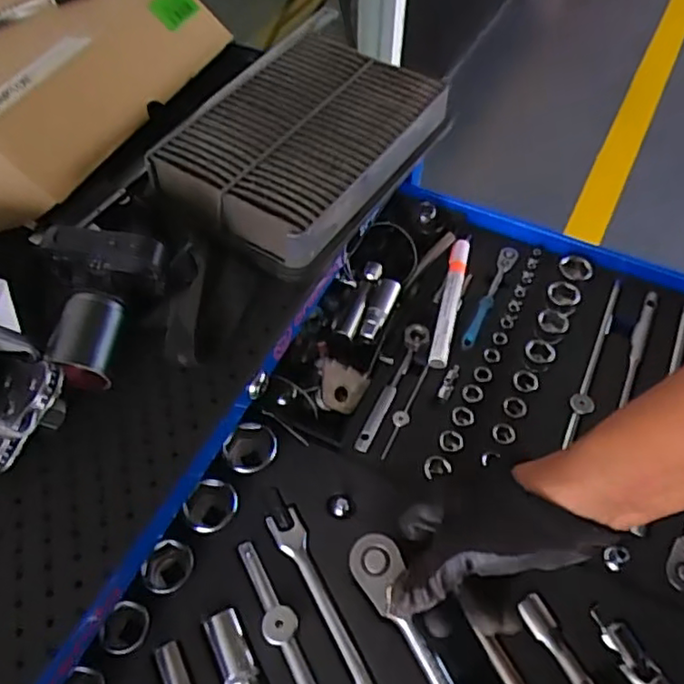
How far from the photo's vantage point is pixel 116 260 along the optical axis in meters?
0.422

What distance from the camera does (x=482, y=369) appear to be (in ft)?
1.732

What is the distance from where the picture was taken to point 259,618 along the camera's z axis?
0.421 metres

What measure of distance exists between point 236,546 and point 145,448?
102 millimetres

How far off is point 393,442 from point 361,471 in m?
0.035

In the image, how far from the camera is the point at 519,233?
0.626m

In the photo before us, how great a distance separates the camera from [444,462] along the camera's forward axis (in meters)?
0.477

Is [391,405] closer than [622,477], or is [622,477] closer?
[622,477]

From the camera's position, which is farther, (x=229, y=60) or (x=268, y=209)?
(x=229, y=60)

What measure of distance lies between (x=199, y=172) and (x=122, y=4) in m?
0.253

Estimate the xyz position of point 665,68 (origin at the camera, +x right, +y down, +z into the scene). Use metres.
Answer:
(1.037, -0.877, 2.031)

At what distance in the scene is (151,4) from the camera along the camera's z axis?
0.596 m

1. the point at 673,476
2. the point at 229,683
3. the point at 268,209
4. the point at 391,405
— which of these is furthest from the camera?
the point at 391,405

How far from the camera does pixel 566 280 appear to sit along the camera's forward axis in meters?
0.582

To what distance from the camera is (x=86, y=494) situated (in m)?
0.388

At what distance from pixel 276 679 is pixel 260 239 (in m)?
0.302

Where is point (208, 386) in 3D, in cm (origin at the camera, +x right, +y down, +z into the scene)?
(-9.2, 3.1, 43.5)

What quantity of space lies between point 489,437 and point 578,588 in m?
0.120

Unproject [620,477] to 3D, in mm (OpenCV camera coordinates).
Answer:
(151, 74, 344)

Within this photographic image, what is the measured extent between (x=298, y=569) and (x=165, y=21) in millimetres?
515

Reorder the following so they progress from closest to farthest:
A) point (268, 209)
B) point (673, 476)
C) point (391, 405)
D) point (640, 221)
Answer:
1. point (673, 476)
2. point (268, 209)
3. point (391, 405)
4. point (640, 221)

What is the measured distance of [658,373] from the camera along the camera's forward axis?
53.8 centimetres

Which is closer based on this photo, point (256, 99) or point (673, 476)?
point (673, 476)
